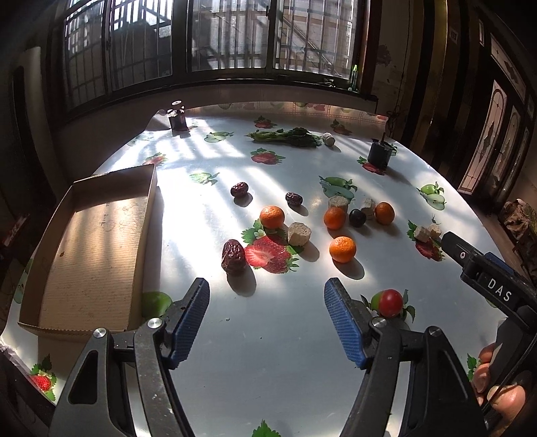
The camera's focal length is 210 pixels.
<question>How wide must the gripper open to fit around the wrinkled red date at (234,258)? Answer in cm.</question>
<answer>Approximately 2.6 centimetres.</answer>
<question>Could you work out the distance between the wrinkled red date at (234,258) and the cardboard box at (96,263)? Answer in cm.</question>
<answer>~20.1 centimetres</answer>
